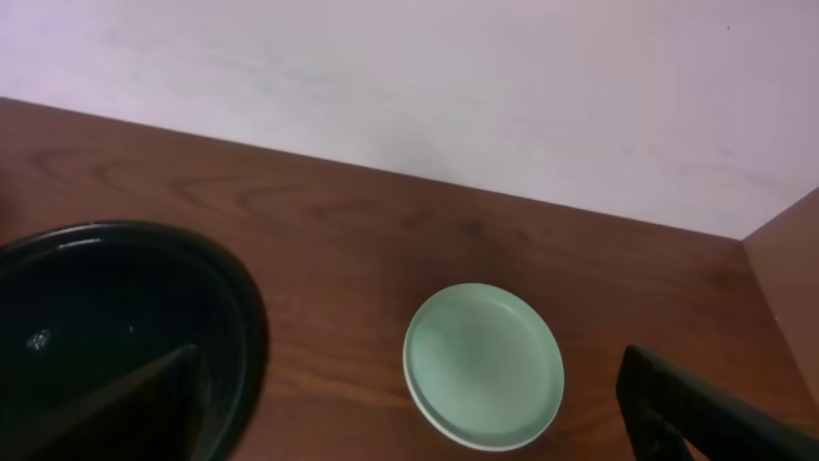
[INFO] approach-axis distance from the gripper tips to the round pale teal plate at pixel (481, 352): 318mm
[INFO] the round pale teal plate at pixel (481, 352) lateral offset from the fingertips: right by 88mm
